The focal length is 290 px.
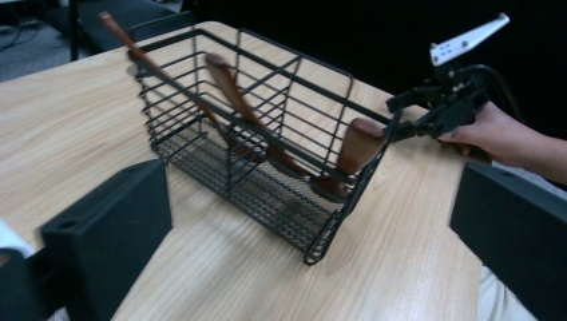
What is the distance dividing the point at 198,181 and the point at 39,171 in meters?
0.158

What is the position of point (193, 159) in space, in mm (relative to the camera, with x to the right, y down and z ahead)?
(-104, -1, 333)

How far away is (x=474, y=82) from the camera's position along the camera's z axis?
1.169 ft

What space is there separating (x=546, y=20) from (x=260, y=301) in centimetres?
111.3

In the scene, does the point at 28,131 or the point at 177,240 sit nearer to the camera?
the point at 177,240

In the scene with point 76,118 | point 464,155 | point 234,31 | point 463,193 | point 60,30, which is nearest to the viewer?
point 463,193

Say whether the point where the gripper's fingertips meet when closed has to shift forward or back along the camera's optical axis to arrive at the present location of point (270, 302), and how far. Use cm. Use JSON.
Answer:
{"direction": "forward", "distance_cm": 12.0}

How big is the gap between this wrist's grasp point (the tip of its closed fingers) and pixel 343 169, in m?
0.055

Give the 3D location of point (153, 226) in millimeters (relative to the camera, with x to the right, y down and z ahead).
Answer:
(-36, 18, 81)

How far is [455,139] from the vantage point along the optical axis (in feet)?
1.252

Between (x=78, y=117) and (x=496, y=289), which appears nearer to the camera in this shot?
(x=496, y=289)

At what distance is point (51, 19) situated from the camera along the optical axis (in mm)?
906

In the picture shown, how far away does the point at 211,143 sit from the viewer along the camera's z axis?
35.6cm

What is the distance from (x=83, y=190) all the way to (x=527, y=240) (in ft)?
1.086

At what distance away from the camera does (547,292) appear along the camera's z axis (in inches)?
2.49

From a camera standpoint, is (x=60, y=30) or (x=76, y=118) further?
(x=60, y=30)

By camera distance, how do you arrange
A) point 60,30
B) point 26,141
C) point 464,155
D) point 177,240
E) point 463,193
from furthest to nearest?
point 60,30
point 464,155
point 26,141
point 177,240
point 463,193

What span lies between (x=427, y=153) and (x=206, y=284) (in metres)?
0.335

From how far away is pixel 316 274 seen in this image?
0.257 m

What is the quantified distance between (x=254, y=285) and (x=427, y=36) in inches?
44.41

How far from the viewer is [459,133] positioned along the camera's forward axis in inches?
14.82

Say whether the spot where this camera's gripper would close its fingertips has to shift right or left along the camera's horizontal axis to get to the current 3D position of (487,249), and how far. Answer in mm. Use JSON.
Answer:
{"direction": "right", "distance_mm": 46}

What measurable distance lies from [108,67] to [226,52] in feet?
0.643

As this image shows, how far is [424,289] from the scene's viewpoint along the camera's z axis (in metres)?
0.262

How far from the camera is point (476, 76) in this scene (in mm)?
360

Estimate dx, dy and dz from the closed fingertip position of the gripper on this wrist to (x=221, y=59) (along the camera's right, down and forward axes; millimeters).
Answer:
(-40, -57, 27)

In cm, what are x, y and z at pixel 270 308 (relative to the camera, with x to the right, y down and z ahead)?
(-1.0, 11.8, 23.1)
